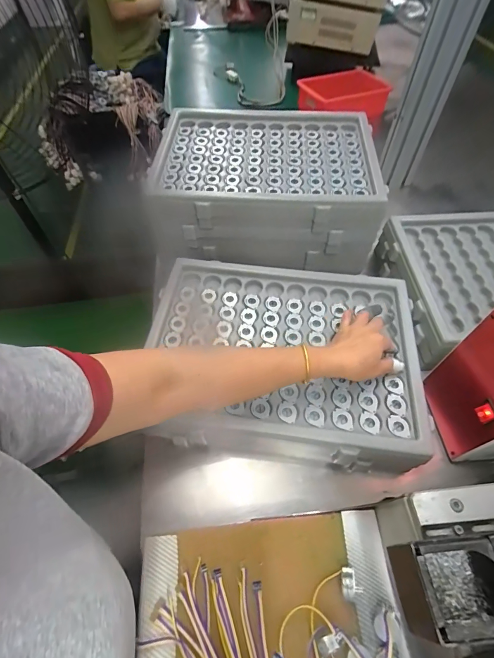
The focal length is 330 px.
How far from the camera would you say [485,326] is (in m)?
0.379

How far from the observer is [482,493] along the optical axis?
30.2 cm

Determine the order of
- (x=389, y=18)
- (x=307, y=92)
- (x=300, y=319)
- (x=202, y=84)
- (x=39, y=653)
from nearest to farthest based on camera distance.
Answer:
1. (x=39, y=653)
2. (x=300, y=319)
3. (x=307, y=92)
4. (x=202, y=84)
5. (x=389, y=18)

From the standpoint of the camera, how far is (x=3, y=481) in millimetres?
182

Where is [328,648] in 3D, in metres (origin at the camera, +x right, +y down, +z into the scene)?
(0.077, 0.298, 0.308)

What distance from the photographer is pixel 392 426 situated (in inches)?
16.82

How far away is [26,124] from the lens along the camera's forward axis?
90.8cm

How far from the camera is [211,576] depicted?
35.6 centimetres

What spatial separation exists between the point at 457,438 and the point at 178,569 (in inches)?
15.28

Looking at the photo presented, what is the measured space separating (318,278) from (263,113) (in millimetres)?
395

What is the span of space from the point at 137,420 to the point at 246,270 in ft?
1.113

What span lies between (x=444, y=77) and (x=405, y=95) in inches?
2.90

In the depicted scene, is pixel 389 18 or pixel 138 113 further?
pixel 389 18

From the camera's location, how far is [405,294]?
0.544 metres

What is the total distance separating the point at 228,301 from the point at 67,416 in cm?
34.0

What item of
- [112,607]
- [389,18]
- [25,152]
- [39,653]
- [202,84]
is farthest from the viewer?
[389,18]

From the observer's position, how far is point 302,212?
1.750ft

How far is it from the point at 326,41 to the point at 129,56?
62.71 inches

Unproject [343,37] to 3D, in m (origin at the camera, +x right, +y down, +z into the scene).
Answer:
(0.343, -1.033, 1.168)

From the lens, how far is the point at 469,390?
0.416 metres

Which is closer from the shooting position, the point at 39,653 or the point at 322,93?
the point at 39,653

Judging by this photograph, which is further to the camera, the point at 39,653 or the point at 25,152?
the point at 25,152

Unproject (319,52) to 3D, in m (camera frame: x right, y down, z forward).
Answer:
(0.263, -1.009, 1.202)
